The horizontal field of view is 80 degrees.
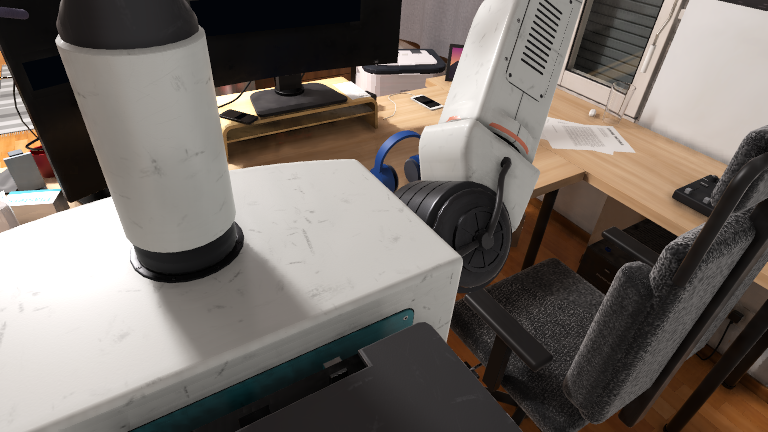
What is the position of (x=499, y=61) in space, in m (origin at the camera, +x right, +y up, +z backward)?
(0.113, 0.152, -0.452)

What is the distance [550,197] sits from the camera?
1.57m

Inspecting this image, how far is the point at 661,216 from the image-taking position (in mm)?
1326

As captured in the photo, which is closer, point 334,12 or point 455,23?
point 334,12

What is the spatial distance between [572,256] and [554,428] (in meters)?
1.39

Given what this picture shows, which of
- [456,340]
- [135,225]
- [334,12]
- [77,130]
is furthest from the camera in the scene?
[456,340]

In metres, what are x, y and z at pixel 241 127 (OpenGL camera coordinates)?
(-0.452, 0.281, -1.462)

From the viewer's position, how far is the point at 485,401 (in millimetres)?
234

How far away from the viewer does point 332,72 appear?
10.849 ft

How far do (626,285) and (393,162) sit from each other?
84.1 cm

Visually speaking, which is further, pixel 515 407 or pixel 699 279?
pixel 515 407

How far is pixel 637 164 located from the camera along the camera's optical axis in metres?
1.55

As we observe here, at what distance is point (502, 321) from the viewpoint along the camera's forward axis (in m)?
1.05

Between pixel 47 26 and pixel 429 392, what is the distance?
1130mm

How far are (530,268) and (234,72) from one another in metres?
1.08

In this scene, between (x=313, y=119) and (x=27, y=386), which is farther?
(x=313, y=119)

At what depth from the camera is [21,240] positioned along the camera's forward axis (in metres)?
0.30

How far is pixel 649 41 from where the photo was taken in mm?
1788

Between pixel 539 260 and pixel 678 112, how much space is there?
886mm

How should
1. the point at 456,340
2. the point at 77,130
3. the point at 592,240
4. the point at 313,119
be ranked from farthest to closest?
the point at 592,240 → the point at 456,340 → the point at 313,119 → the point at 77,130

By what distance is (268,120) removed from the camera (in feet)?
4.66

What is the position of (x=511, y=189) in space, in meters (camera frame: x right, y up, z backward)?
(0.127, 0.026, -0.460)

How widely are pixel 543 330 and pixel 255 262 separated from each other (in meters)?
1.14
